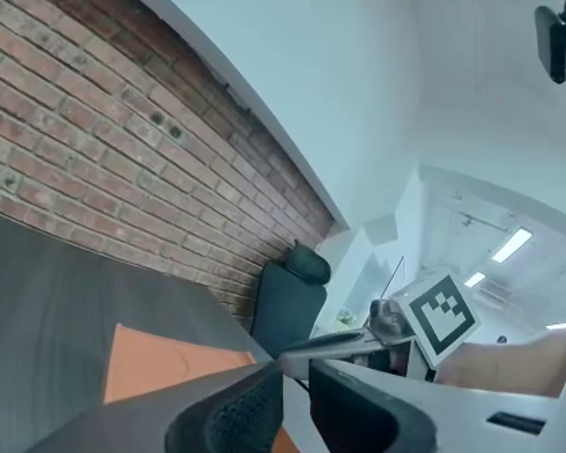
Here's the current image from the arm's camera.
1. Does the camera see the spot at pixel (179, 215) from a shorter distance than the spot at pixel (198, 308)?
No
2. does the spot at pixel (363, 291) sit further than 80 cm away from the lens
Yes
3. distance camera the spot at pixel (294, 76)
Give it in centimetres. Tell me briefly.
Maybe 65.9 cm.
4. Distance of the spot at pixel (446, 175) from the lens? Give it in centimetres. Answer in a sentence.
It's 124.9 cm away.
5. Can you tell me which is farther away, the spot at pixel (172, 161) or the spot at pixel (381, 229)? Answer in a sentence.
The spot at pixel (381, 229) is the more distant one.
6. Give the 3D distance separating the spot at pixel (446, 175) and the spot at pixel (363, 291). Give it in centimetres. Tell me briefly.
approx 134.6 cm
